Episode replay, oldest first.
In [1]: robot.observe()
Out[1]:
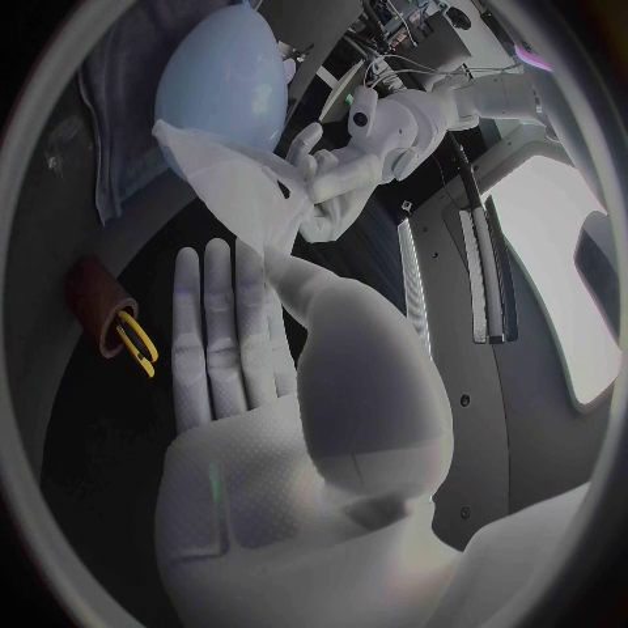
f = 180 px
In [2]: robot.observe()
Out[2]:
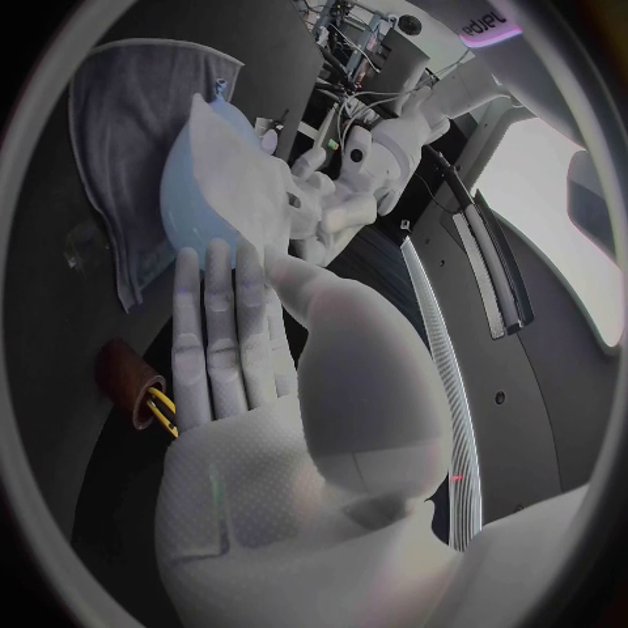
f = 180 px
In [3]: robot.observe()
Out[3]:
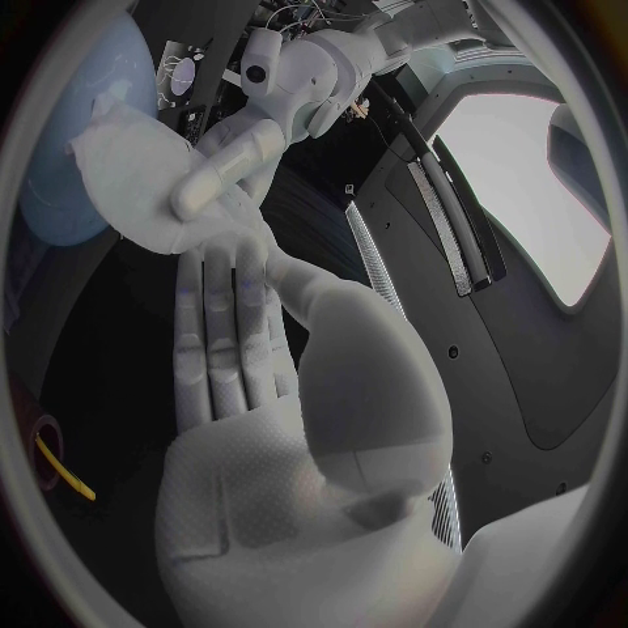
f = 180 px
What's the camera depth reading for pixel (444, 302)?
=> 1.19 m
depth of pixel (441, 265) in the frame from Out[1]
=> 1.60 m
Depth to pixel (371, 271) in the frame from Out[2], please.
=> 1.63 m
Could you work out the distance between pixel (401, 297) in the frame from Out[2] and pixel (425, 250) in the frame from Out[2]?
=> 0.90 m
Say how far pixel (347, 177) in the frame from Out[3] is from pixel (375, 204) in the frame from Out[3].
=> 0.67 m
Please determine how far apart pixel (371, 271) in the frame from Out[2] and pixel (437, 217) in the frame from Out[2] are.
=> 1.45 m
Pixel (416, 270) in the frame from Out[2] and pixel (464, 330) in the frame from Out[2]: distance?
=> 1.05 m
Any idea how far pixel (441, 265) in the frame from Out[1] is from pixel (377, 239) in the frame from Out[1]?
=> 0.78 m
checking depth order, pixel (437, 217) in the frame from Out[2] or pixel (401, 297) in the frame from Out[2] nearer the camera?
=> Pixel (401, 297) in the frame from Out[2]
